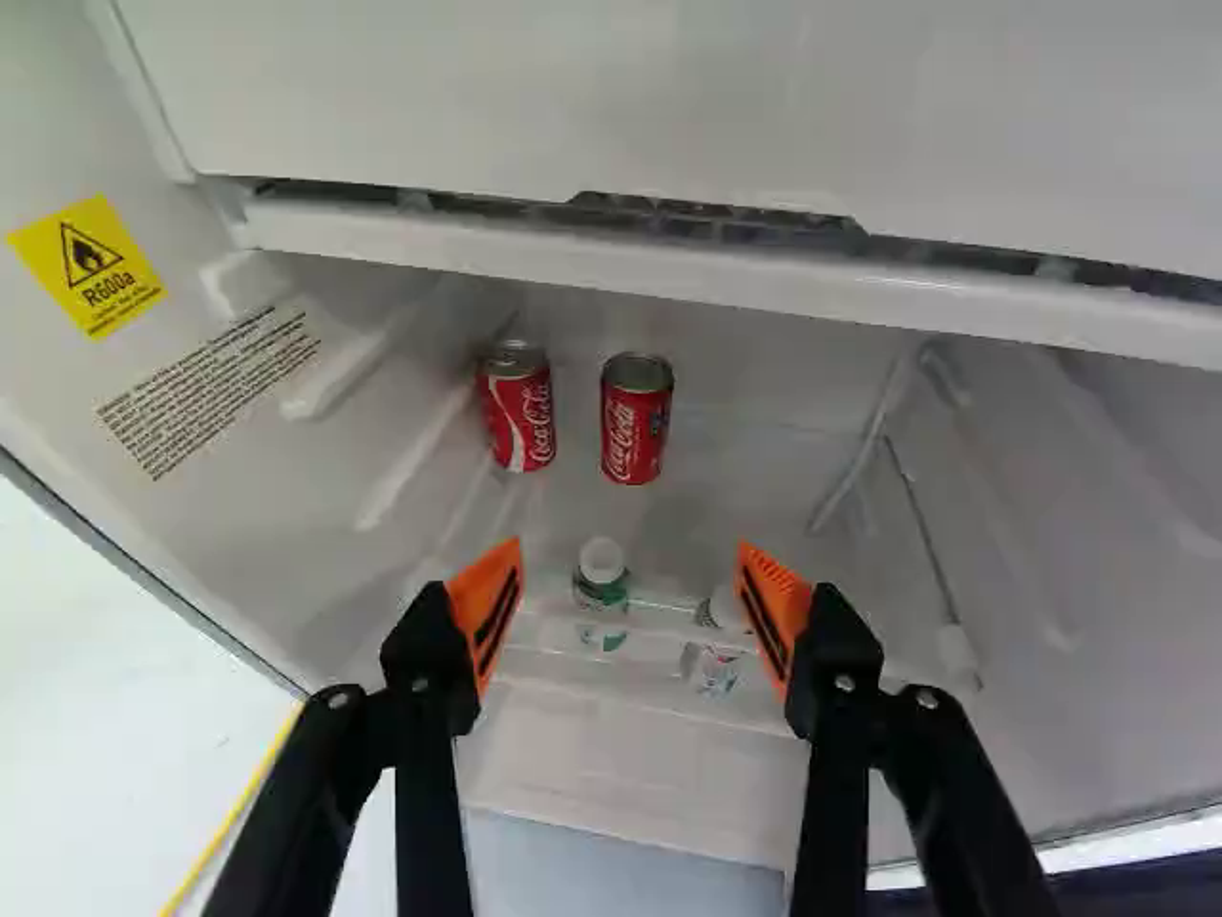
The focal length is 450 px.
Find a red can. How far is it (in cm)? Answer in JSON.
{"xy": [638, 381], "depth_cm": 35.1}
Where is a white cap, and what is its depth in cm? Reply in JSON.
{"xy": [600, 562], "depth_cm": 39.2}
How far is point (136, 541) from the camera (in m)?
0.157
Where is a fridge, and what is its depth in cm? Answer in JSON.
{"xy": [909, 247], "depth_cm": 13.6}
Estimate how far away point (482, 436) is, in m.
0.407
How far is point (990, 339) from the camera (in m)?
0.329
